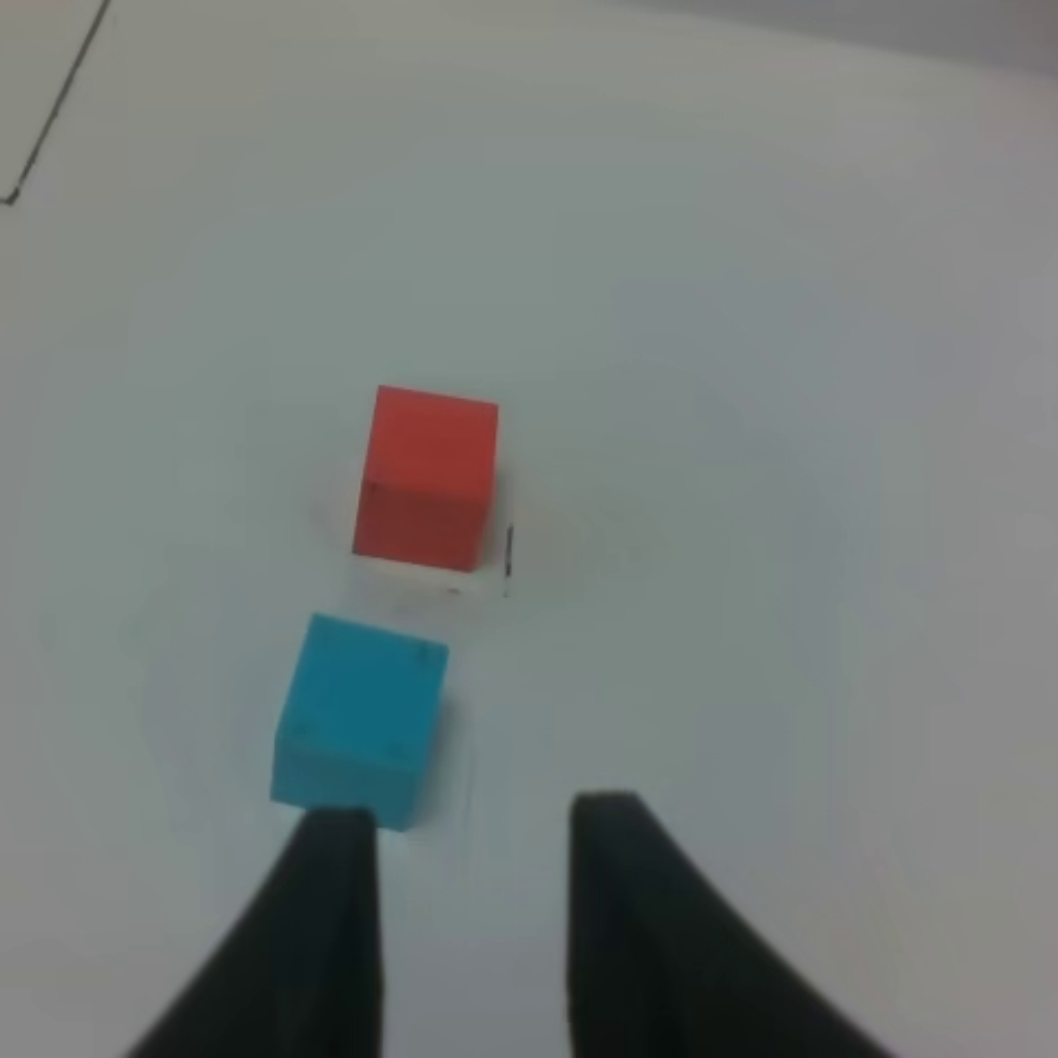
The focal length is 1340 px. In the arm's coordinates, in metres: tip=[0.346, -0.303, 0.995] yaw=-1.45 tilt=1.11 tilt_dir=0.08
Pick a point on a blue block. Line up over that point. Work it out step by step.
Blue block: at (361, 718)
Where the gripper would land: below the image
Error right in the image ≈ 0.006 m
Error up in the image ≈ 0.141 m
Image right, in the arm's axes = (cos(yaw), sin(yaw)) = (cos(-1.45), sin(-1.45)) = (0.121, -0.993)
Image up, in the arm's axes = (-sin(yaw), cos(yaw)) = (0.993, 0.121)
Move = error right × image right + error up × image up = 0.006 × (0.121, -0.993) + 0.141 × (0.993, 0.121) = (0.141, 0.011) m
Goal = tip + move = (0.346, -0.303) + (0.141, 0.011) = (0.487, -0.292) m
Length of the move = √(0.141² + 0.011²) = 0.141 m
Lined up before moving (within 0.02 m)? 0.141 ≥ 0.02, so no
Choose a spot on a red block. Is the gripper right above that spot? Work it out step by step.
Red block: at (428, 474)
Where the gripper would land: below the image
Error right in the image ≈ 0.025 m
Error up in the image ≈ 0.224 m
Image right, in the arm's axes = (cos(yaw), sin(yaw)) = (cos(-1.45), sin(-1.45)) = (0.121, -0.993)
Image up, in the arm's axes = (-sin(yaw), cos(yaw)) = (0.993, 0.121)
Move = error right × image right + error up × image up = 0.025 × (0.121, -0.993) + 0.224 × (0.993, 0.121) = (0.225, 0.002) m
Goal = tip + move = (0.346, -0.303) + (0.225, 0.002) = (0.571, -0.301) m
Length of the move = √(0.225² + 0.002²) = 0.225 m
Lined up (within 0.02 m)? 0.225 ≥ 0.02, so no
